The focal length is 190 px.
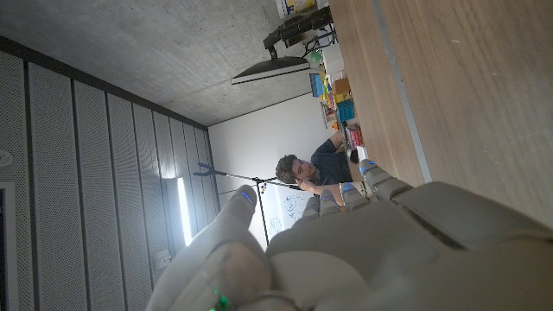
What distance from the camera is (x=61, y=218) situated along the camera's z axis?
109.0 centimetres

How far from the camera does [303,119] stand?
2.40 metres

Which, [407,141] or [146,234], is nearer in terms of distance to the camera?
[407,141]

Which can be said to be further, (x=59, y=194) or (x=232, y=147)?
(x=232, y=147)

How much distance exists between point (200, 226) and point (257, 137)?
3.938 feet

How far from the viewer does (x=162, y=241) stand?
5.444 ft

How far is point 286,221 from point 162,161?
1.38 metres

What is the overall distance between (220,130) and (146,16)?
164.2 centimetres

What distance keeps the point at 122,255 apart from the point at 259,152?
1.61m

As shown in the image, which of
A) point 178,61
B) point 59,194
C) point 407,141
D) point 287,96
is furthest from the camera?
point 287,96

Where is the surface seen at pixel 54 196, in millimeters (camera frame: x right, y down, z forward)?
(-1258, 164, 1081)

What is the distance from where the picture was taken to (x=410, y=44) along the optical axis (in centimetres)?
21.2

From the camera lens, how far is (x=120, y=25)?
109.9 cm

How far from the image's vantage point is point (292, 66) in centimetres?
85.9

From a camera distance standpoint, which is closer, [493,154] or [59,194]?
[493,154]

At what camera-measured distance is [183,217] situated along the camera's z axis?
1.78 meters

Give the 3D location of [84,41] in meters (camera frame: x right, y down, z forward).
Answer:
(-1.160, -0.684, 1.149)

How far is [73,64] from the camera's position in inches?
50.89

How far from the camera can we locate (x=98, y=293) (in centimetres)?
116.3

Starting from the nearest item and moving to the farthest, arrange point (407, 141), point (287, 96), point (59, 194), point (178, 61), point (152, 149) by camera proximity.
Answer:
point (407, 141) < point (59, 194) < point (178, 61) < point (152, 149) < point (287, 96)

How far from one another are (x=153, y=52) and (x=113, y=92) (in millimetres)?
552

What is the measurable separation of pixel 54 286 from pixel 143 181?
0.77 meters

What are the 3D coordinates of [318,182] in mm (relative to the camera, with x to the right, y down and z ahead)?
(291, 116, 1362)
